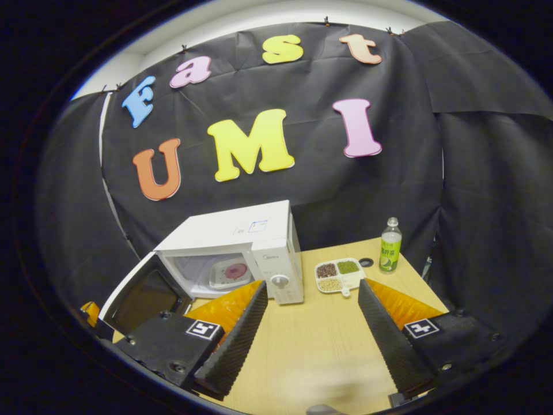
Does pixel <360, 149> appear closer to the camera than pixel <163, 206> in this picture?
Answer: yes
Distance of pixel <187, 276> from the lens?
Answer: 55.7 cm
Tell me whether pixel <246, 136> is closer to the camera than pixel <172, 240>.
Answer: no
